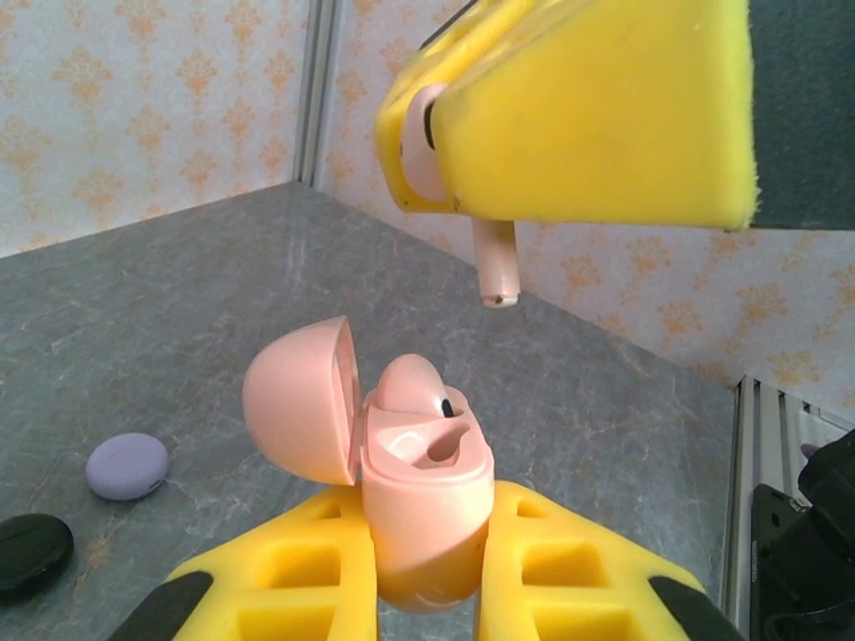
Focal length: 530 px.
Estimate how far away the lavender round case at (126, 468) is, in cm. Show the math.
Actual size ≈ 4.6 cm
Endpoints: (126, 434), (126, 500)
Apparent size = 500 − 434 = 66 px
Depth = focal length × actual size / apparent size = 530 × 4.6 / 66 = 36.9 cm
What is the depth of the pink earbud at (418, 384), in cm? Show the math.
Actual size ≈ 1.2 cm
Endpoints: (380, 379), (445, 388)
Apparent size = √((445 − 380)² + (388 − 379)²) = 66 px
Depth = focal length × actual size / apparent size = 530 × 1.2 / 66 = 9.6 cm
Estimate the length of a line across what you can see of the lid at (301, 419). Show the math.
Actual size ≈ 2.2 cm
Endpoints: (301, 329), (301, 476)
Apparent size = 476 − 329 = 147 px
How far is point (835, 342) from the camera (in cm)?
60.8
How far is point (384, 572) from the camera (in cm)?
7.3
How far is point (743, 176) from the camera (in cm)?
6.2
